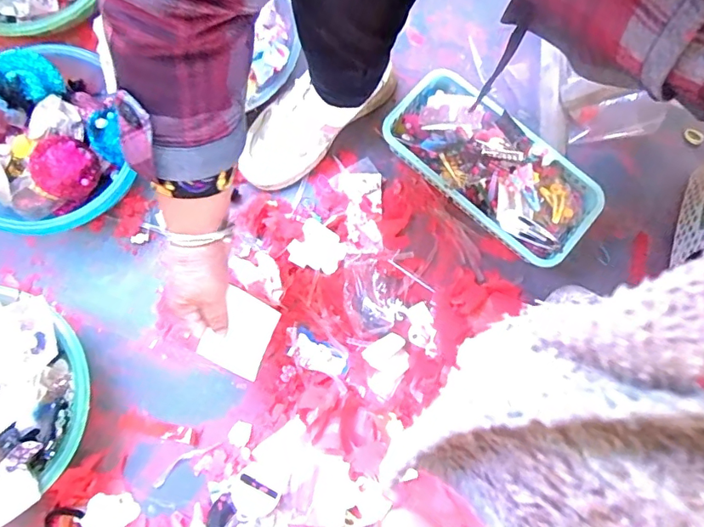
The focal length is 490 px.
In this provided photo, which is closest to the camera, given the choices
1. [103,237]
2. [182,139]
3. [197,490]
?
[182,139]

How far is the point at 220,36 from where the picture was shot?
0.333 m

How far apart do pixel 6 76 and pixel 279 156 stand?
0.315 meters

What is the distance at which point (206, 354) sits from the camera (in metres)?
0.481

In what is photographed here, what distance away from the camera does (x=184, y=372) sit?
58.6cm

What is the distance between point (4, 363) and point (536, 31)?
567 millimetres

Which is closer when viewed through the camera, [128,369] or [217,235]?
[217,235]

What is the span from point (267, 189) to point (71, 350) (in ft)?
0.930

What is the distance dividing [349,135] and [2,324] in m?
0.447

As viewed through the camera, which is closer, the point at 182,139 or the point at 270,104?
the point at 182,139

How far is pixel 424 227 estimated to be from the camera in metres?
0.622

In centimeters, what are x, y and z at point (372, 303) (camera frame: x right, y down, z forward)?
(2.5, 4.9, 59.9)

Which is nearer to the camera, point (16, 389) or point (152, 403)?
point (16, 389)

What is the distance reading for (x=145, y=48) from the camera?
1.034ft

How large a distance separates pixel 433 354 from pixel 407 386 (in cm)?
4.7

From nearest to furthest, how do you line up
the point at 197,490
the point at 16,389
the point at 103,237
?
the point at 16,389 < the point at 197,490 < the point at 103,237

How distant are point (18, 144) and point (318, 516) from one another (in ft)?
1.771

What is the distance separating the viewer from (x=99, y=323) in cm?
59.7

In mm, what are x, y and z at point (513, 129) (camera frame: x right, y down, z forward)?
(194, -160, 591)

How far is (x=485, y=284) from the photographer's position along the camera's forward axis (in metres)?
0.592

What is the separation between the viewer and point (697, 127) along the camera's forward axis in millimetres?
654

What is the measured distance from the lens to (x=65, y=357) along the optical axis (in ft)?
1.696

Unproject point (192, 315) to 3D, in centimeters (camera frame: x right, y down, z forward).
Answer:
(-15.0, 4.9, 46.5)
